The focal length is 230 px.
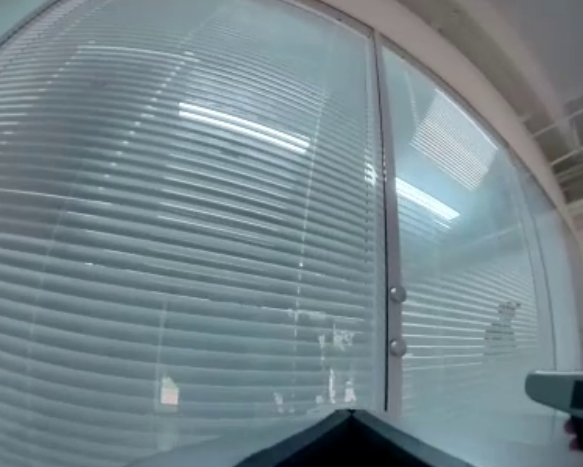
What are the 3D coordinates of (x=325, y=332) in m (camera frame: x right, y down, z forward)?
(0.045, 0.141, 0.314)

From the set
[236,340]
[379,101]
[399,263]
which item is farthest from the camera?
[379,101]

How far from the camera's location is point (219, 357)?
25.6 cm

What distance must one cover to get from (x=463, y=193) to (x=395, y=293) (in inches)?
19.68

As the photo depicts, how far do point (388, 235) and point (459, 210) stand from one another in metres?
0.338

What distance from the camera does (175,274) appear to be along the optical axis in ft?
0.917

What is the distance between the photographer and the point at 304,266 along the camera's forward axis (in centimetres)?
34.6

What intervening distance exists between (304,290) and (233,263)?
10.5 centimetres

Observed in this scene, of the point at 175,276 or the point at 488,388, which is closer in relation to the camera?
the point at 175,276

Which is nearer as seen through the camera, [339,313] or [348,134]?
[339,313]

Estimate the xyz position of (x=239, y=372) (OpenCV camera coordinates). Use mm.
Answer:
(-70, 164, 256)

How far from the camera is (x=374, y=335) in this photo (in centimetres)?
34.1

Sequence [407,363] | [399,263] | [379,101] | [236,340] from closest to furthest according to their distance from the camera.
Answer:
1. [236,340]
2. [407,363]
3. [399,263]
4. [379,101]

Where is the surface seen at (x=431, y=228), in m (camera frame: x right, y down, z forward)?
(0.330, -0.026, 0.507)

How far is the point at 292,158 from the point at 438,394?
21.15 inches

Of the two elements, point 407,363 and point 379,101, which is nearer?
point 407,363

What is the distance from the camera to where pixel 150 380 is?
8.69 inches

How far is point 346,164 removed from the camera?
1.539 ft

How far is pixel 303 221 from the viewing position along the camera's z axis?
37.6cm

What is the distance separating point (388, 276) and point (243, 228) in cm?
26.6

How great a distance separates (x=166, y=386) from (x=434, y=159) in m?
0.812

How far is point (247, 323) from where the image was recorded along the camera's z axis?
0.935 feet

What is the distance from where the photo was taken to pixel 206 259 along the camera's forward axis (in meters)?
0.301
